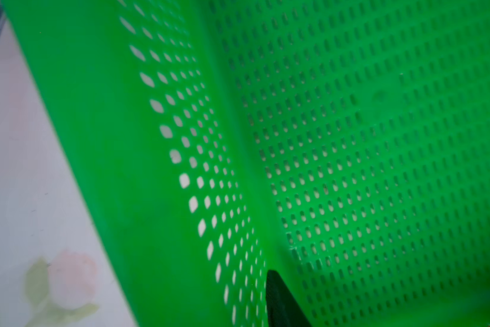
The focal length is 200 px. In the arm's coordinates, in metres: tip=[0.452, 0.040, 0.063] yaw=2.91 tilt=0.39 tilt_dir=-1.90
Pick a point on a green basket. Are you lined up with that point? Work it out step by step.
Green basket: at (286, 116)
Where the gripper would land: (226, 232)
Offset right in the picture ≈ 0.041 m
Offset up in the picture ≈ 0.076 m
Picture right, in the arm's axes = (cos(yaw), sin(yaw)) = (cos(2.91), sin(2.91)) = (-0.973, 0.230)
Picture up, in the arm's axes = (-sin(yaw), cos(yaw)) = (-0.230, -0.973)
Move = offset right × picture right + offset up × picture up = 0.041 × (-0.973, 0.230) + 0.076 × (-0.230, -0.973) = (-0.057, -0.065) m
Target = tip + move = (0.452, 0.040) + (-0.057, -0.065) = (0.395, -0.025) m
Distance to move = √((-0.057)² + (-0.065)²) = 0.086 m
Lined up (within 0.02 m)? 0.086 ≥ 0.02, so no
